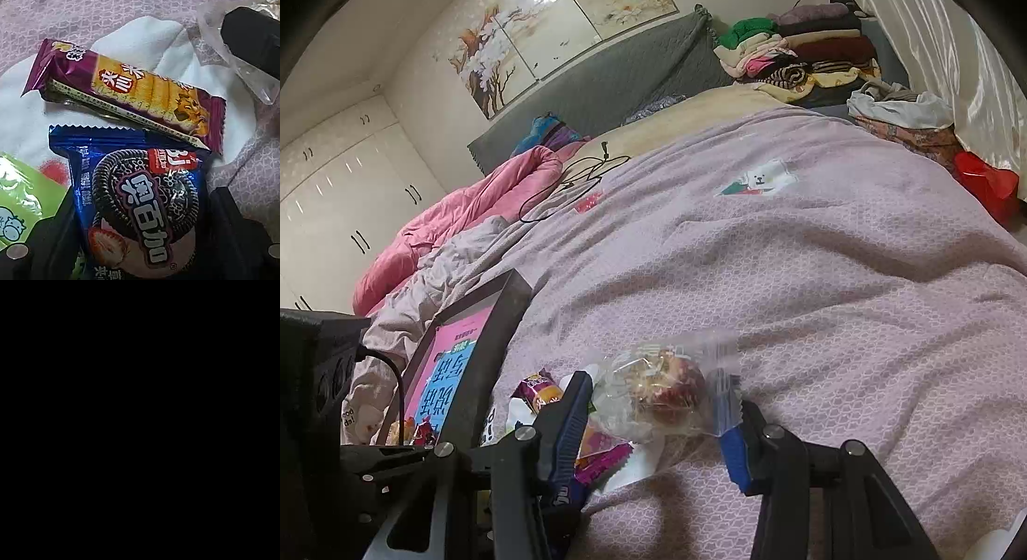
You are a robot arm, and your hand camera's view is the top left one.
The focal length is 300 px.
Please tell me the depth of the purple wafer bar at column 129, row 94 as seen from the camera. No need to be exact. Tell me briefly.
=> Approximately 0.12 meters.
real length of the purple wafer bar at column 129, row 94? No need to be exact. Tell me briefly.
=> 0.09 meters.
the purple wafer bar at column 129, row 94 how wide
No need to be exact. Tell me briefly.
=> About 0.02 meters across.
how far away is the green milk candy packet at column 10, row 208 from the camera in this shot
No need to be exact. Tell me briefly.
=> 0.11 meters or so.
